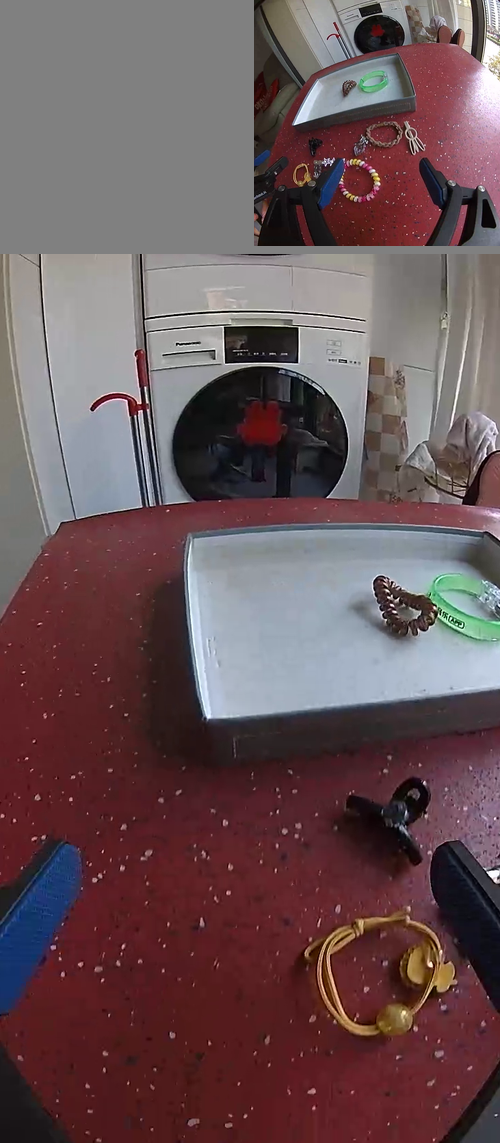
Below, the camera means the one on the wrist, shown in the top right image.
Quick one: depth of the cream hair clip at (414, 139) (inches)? roughly 6.7 inches
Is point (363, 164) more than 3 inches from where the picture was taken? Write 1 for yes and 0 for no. 1
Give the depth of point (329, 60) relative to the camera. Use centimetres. roughly 103.9 centimetres
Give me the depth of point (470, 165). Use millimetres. roughly 122 millimetres
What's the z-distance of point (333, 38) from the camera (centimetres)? roughly 91.7 centimetres
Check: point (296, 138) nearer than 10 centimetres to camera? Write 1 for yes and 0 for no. 0
